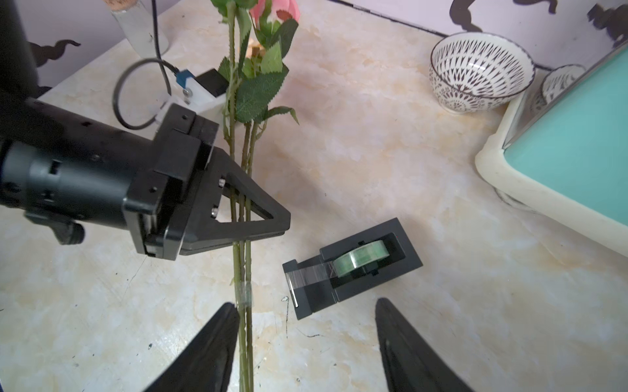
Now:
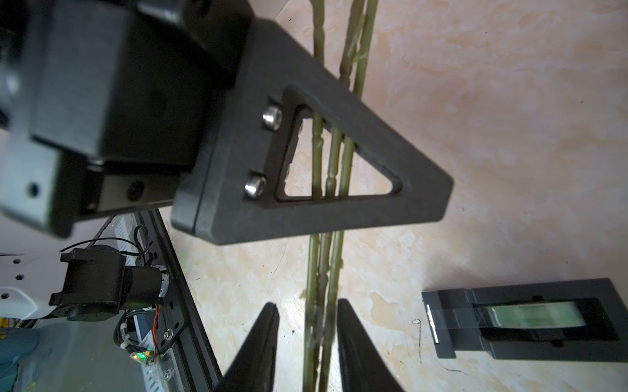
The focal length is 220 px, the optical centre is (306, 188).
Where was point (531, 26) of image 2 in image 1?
[370, 67]
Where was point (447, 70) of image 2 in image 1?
[317, 87]
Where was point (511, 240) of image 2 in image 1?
[357, 216]
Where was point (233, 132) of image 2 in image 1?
moved
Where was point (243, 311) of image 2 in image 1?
[77, 338]
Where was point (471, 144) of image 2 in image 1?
[332, 144]
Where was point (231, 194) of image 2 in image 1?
moved
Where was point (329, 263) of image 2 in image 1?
moved
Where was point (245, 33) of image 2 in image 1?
moved
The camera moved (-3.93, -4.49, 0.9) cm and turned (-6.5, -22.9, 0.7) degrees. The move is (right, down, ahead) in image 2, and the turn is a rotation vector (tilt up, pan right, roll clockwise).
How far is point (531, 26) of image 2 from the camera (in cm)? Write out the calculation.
Match in image 1: (370, 67)
Lens distortion: small, but non-square pixels can throw off triangulation
Depth by eye ≈ 26.7 cm
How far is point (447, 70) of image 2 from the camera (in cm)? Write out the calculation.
Match in image 1: (317, 87)
Lens distortion: small, but non-square pixels can throw off triangulation
Depth by eye ≈ 29.7 cm
